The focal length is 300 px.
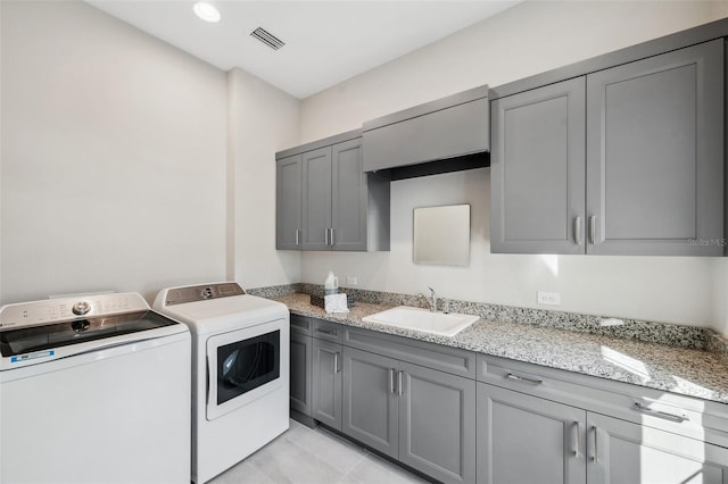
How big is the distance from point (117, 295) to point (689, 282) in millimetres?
3358

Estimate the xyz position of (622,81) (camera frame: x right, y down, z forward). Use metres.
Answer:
(1.26, -0.78, 1.46)

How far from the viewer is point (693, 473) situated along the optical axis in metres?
1.13

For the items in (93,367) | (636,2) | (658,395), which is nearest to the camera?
(658,395)

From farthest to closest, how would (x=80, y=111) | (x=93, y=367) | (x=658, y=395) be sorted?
1. (x=80, y=111)
2. (x=93, y=367)
3. (x=658, y=395)

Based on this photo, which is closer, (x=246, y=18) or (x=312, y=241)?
(x=246, y=18)

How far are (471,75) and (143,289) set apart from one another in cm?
297

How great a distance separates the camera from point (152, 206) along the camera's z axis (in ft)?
7.72

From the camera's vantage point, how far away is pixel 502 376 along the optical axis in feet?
5.02

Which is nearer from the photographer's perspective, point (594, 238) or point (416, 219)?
point (594, 238)

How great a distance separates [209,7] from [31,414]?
2.48 m

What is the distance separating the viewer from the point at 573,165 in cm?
157

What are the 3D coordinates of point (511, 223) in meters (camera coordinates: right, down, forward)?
(0.87, -0.11, 1.76)

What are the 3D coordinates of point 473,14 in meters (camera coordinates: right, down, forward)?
(0.78, -1.62, 2.12)

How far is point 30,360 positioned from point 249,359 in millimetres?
1069

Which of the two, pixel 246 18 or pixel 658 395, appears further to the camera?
pixel 246 18

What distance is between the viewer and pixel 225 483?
1844 mm

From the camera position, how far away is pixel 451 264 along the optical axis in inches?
90.0

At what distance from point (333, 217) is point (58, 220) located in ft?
6.03

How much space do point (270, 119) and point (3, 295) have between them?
2.33 meters

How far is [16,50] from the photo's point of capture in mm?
1781

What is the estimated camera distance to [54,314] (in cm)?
172

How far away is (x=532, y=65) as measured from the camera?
200cm
